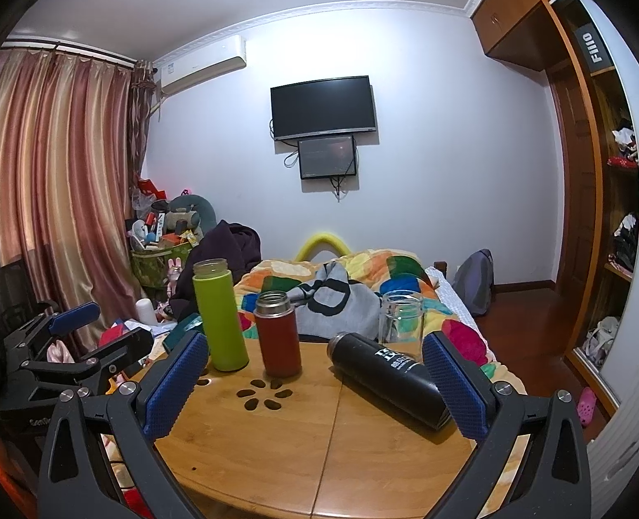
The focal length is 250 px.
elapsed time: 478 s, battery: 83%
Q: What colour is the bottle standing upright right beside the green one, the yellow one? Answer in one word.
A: Red
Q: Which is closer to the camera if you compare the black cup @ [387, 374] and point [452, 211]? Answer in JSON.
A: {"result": "black cup @ [387, 374]"}
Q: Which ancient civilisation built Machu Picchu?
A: The Inca
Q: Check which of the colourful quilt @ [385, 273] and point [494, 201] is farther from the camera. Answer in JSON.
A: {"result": "point [494, 201]"}
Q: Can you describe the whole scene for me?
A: A wooden table with a green bottle, a red bottle, a clear glass and a black bottle on its side stands in front of a bed with a colourful quilt. Behind it, a screen hangs on a white wall, with an air conditioner and striped curtains to the left and open wooden shelves to the right. Black gripper arms with blue pads reach in from the lower corners.
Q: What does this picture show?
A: It shows a bedroom with bottles and a glass on a wooden table in front of a bed, seen between black grippers with blue pads.
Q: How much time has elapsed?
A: 478 s
